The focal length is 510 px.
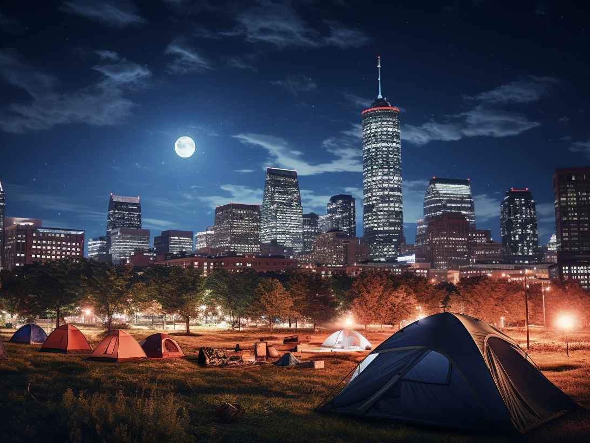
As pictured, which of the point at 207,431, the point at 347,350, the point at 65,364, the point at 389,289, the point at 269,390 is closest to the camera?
the point at 207,431

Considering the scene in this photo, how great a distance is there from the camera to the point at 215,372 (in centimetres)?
2528

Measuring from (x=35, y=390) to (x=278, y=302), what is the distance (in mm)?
45336

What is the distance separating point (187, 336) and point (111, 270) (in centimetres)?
1071

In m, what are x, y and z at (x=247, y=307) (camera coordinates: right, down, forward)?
(-6.97, 12.57, 75.42)

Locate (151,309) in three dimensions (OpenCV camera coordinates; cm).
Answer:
(-1874, 1147, 6699)

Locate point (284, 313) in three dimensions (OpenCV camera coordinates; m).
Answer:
(-1.31, 11.39, 63.55)

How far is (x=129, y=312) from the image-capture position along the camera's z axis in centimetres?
5630

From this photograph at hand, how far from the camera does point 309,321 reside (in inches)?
2902

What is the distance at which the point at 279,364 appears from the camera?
28.6 meters

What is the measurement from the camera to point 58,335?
33.6 meters

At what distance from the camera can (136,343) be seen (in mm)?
30025

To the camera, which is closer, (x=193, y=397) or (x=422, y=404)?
(x=422, y=404)

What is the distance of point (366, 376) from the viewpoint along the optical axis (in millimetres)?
15741

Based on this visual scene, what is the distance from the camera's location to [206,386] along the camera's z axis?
68.3ft

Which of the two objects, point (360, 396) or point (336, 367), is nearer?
point (360, 396)

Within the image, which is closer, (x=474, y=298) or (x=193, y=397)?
(x=193, y=397)

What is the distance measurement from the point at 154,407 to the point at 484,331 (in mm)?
10084

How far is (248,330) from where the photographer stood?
2824 inches

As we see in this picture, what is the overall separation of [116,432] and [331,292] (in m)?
61.1

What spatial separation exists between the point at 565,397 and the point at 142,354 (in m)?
22.0

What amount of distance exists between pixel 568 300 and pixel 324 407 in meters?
71.8

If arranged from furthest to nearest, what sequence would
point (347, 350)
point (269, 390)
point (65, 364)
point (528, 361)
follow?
point (347, 350) → point (65, 364) → point (269, 390) → point (528, 361)
